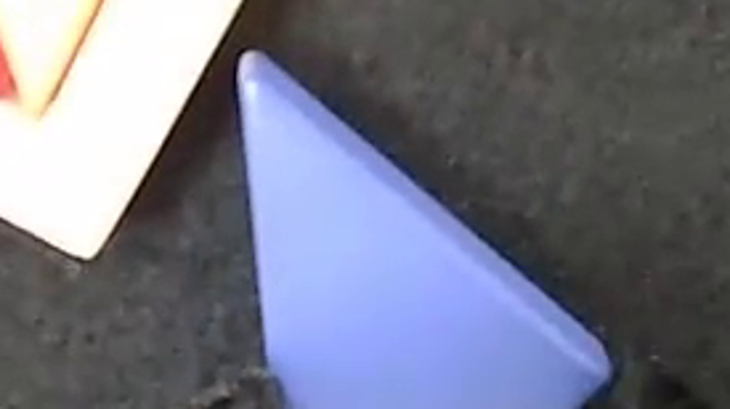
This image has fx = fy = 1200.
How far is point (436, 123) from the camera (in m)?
0.12
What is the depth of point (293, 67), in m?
0.12
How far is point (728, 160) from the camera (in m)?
0.12
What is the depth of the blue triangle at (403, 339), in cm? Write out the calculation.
True span: about 3.1 cm
Edge pixels: (267, 354), (574, 322)
Apparent span = sqrt((574 - 267)^2 + (354 - 322)^2) = 309 px
Depth = focal length * true span / apparent span = 1200 * 3.1 / 309 = 12.0 cm
